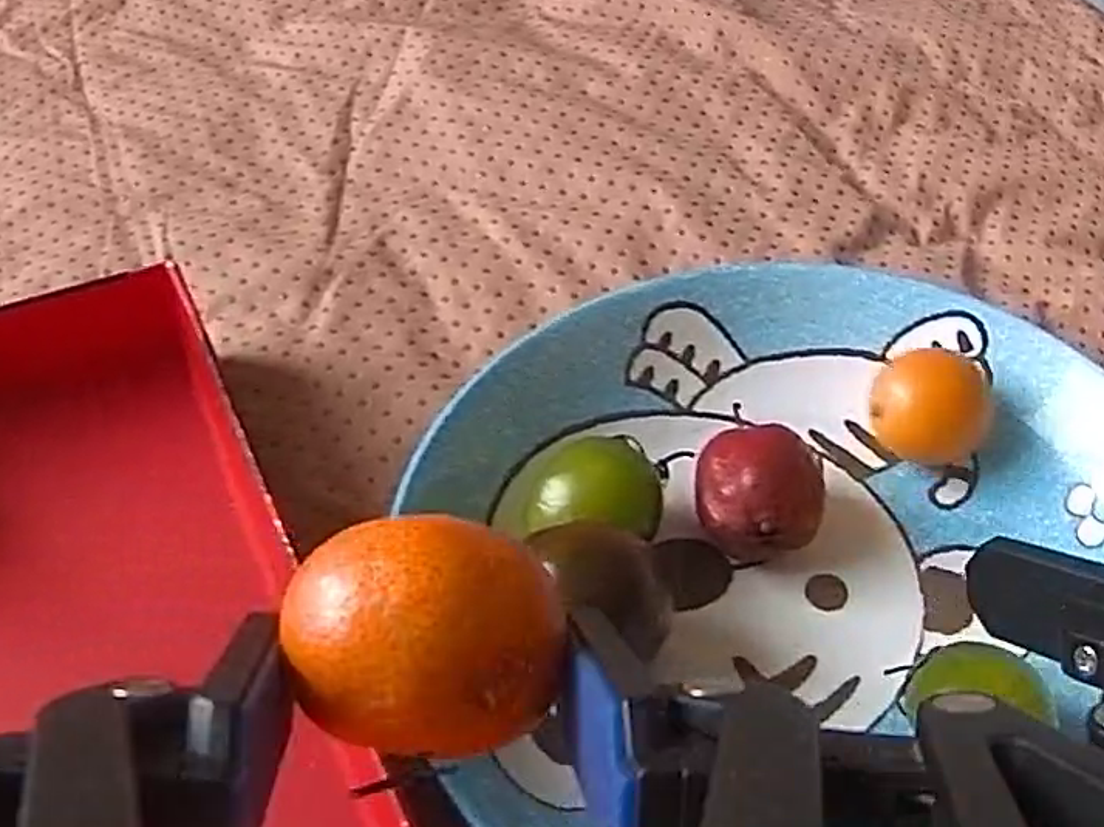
Operator: Which one is deeper in the image, the orange at x=419, y=633 or the dotted pink bedspread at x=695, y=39?
Robot: dotted pink bedspread
Operator: For a 1.9 inches opening, is the orange at x=419, y=633 narrow enough? (yes/no)
Robot: Yes
